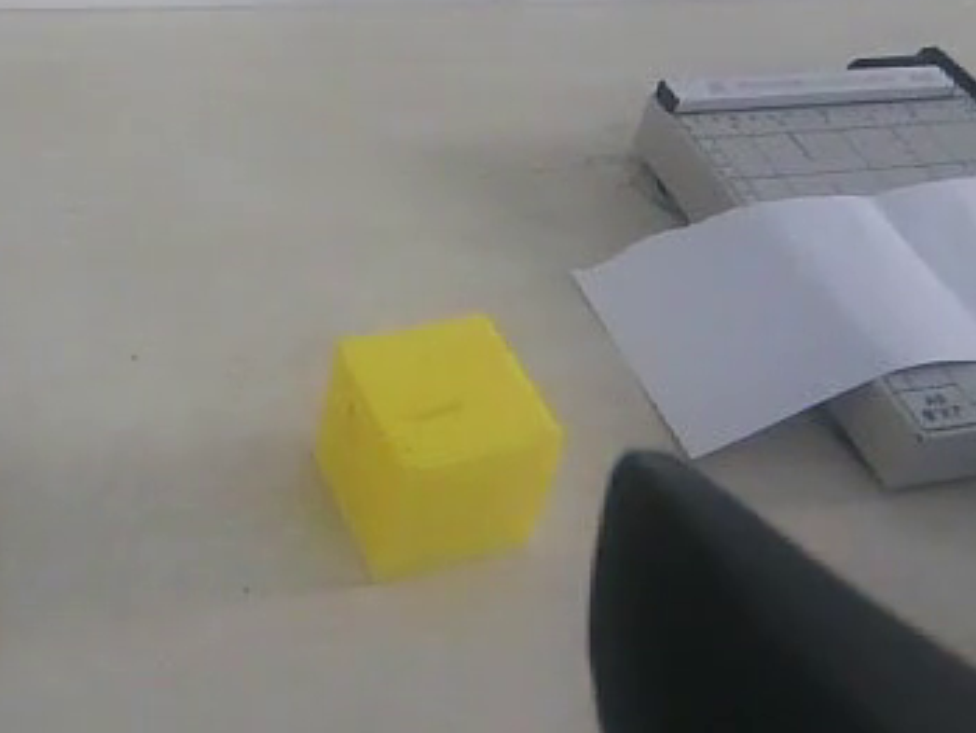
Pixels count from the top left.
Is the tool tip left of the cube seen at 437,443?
yes
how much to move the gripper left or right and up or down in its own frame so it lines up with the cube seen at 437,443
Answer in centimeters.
5.3 cm right, 15.0 cm down
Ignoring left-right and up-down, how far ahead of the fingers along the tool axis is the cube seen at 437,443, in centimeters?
28.6 cm
